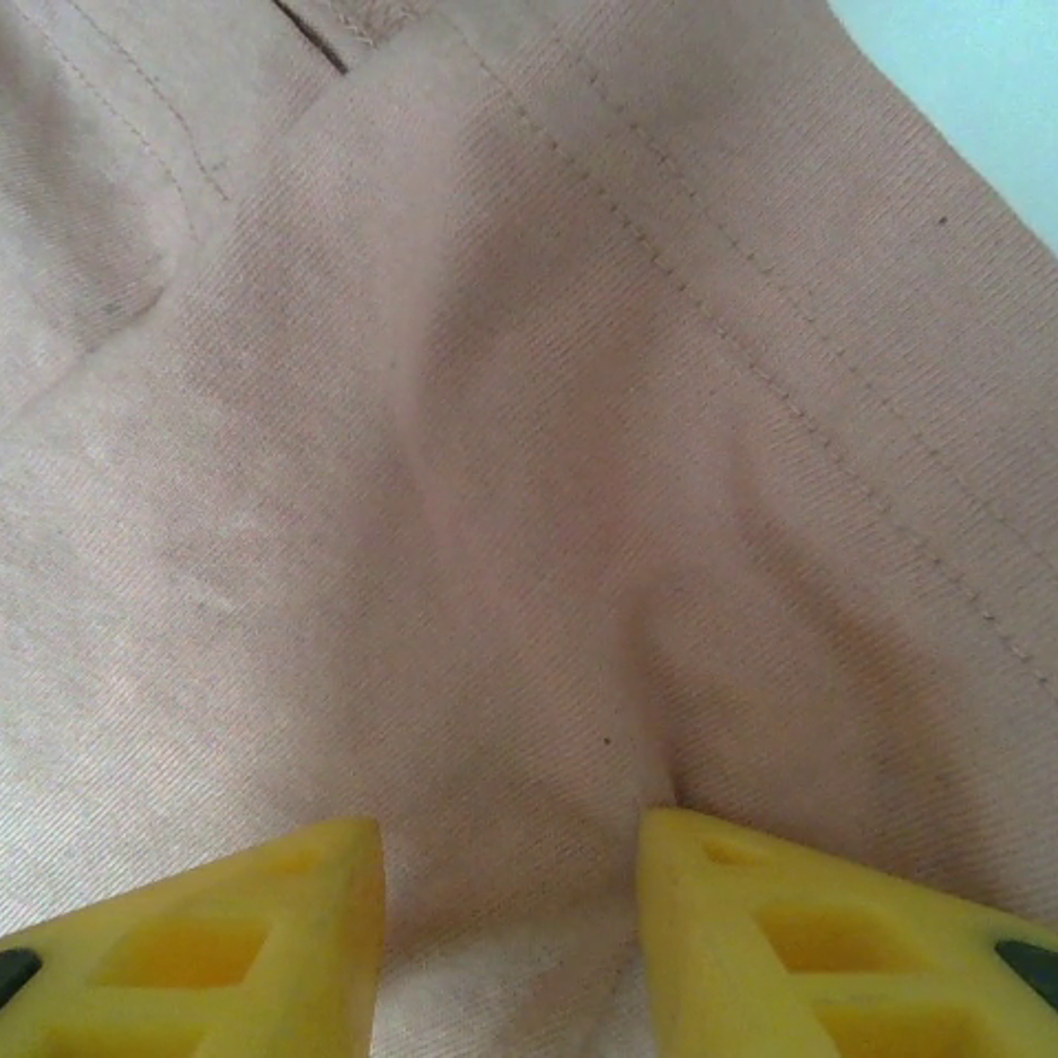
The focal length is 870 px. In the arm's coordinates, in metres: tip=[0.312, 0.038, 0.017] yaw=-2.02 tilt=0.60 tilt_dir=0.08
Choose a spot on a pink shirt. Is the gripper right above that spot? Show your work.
Pink shirt: pixel (512, 488)
Spot straight below the gripper: (514, 853)
Error right in the picture ≈ 0.001 m
Error up in the picture ≈ 0.041 m
Picture right, in the arm's axes = (cos(yaw), sin(yaw)) = (cos(-2.02), sin(-2.02)) = (-0.434, -0.901)
Picture up, in the arm's axes = (-sin(yaw), cos(yaw)) = (0.901, -0.434)
Move = error right × picture right + error up × picture up = 0.001 × (-0.434, -0.901) + 0.041 × (0.901, -0.434) = (0.037, -0.019) m
Goal = tip + move = (0.312, 0.038) + (0.037, -0.019) = (0.349, 0.019) m
Length of the move = √(0.037² + (-0.019)²) = 0.042 m
Lined up (within 0.02 m)? 0.042 ≥ 0.02, so no
